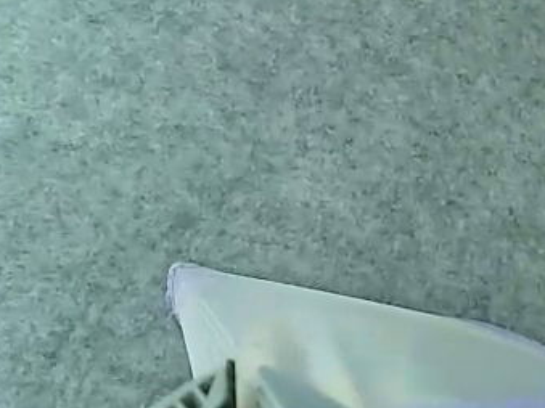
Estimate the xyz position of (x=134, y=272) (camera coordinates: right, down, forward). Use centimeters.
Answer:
(-5.2, 2.6, 27.6)

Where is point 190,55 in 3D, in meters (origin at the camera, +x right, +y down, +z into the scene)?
(-0.034, -0.062, 0.316)

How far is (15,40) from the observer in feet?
0.99

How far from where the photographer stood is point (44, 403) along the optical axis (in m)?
0.25

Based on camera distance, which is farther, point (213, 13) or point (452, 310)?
point (213, 13)

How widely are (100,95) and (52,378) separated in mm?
114

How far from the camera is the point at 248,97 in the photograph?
0.31 meters

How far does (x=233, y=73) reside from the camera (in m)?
0.32

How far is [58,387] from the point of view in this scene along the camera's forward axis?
0.26 metres

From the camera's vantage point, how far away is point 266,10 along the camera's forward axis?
33.2 centimetres

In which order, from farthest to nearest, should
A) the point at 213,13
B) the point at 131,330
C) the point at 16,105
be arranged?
the point at 213,13 > the point at 16,105 > the point at 131,330

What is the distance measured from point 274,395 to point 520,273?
221 millimetres

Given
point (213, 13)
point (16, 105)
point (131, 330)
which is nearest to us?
point (131, 330)

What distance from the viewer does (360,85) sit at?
12.93 inches

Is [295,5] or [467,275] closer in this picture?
[467,275]

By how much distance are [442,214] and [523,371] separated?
76 mm

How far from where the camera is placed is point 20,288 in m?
0.27

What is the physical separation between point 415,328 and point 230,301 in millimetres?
73

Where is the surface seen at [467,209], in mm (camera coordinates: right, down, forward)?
(85, 2, 317)

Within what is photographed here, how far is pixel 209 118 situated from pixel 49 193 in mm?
72

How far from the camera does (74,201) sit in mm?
282

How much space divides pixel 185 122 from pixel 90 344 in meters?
0.10
